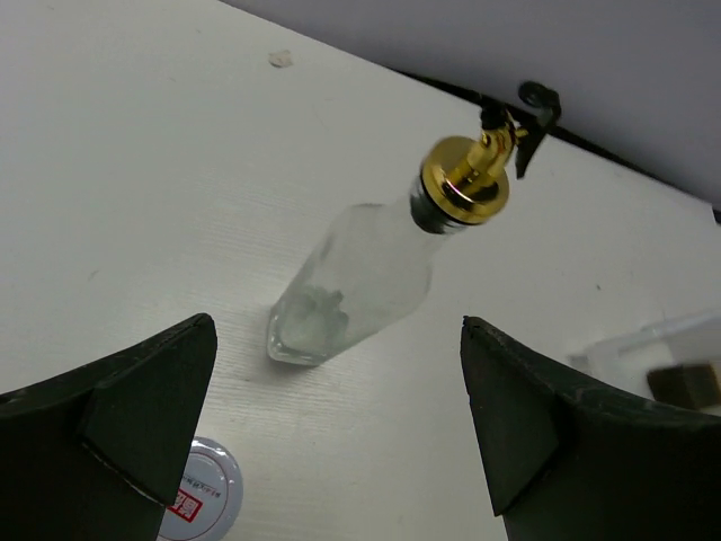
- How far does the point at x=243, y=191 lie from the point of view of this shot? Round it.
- 42 centimeters
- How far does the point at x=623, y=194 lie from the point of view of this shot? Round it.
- 63 centimeters
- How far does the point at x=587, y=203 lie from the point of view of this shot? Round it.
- 60 centimeters
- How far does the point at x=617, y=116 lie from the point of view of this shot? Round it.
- 62 centimeters
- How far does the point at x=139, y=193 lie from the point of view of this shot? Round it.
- 39 centimeters
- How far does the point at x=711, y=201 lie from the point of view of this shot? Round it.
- 73 centimeters
